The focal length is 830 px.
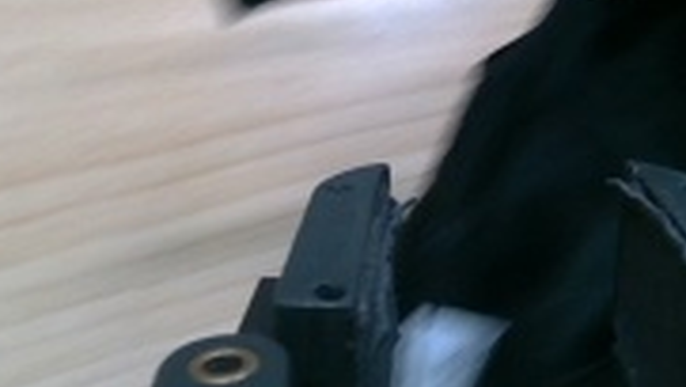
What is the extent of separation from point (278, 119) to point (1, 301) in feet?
0.283

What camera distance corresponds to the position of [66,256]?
7.90 inches

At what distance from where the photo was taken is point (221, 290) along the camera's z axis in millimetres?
201

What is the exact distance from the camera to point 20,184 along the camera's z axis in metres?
0.211

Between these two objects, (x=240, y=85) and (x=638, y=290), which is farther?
(x=240, y=85)

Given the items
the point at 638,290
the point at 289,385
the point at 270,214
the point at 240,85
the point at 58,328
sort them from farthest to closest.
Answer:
1. the point at 240,85
2. the point at 270,214
3. the point at 58,328
4. the point at 638,290
5. the point at 289,385

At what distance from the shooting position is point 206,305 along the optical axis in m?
0.198

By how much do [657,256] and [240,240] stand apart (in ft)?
0.449

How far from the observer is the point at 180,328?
194mm

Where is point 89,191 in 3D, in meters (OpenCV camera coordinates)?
(-0.063, -0.001, 0.213)

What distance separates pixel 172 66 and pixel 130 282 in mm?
72

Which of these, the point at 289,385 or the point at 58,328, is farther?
the point at 58,328

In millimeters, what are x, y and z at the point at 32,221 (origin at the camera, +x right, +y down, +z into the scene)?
(-74, 7, 205)

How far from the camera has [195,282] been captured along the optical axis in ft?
0.661

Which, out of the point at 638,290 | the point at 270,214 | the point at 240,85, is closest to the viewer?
the point at 638,290

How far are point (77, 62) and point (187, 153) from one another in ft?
0.144

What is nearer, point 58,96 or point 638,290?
point 638,290

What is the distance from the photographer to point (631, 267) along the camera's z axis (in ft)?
0.315

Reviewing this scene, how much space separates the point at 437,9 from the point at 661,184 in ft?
0.637

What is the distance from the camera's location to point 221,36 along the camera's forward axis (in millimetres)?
253

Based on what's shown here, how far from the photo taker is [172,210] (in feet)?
0.698

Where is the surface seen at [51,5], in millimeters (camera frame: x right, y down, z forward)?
(-85, -55, 249)
